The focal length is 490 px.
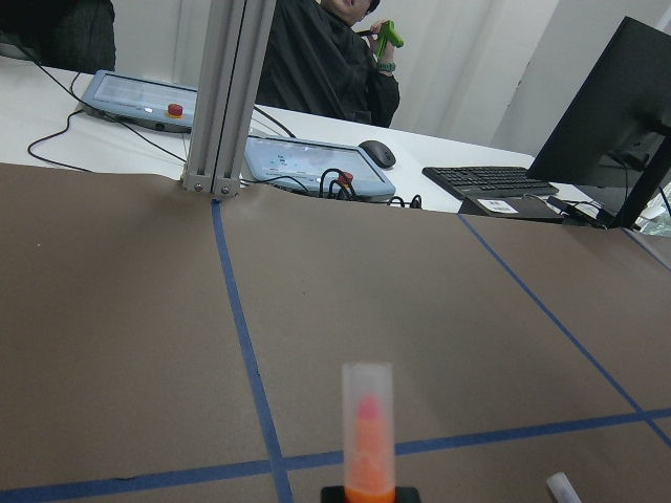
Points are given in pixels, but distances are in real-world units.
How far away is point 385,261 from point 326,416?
260 mm

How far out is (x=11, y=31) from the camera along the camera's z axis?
1.14 metres

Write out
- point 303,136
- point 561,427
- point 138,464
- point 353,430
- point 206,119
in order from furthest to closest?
1. point 303,136
2. point 206,119
3. point 561,427
4. point 138,464
5. point 353,430

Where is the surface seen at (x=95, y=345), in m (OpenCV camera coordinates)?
(-0.185, 0.071, 0.375)

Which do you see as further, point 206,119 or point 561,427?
point 206,119

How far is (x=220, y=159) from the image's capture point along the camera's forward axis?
0.59 meters

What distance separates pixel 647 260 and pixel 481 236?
13.90 inches

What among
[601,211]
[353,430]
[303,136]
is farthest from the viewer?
[601,211]

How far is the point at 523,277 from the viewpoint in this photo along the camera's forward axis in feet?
2.21

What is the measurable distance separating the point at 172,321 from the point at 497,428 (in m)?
0.30

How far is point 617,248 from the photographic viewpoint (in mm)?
863

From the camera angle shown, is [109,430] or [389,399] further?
[109,430]

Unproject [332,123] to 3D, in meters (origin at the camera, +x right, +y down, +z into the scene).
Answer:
(-0.008, -0.360, 1.342)

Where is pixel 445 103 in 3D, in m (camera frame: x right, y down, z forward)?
(0.545, -0.750, 2.423)

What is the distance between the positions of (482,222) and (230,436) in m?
0.57

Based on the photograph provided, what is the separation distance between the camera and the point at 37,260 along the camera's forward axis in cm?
43.2

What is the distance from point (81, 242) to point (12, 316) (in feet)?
0.37

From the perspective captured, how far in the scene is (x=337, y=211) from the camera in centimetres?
67.7

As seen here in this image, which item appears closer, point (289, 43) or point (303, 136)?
point (303, 136)

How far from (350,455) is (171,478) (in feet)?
0.70

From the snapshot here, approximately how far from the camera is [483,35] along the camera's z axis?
2.23 m

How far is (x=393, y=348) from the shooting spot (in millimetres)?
471

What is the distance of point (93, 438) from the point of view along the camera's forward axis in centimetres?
31.4
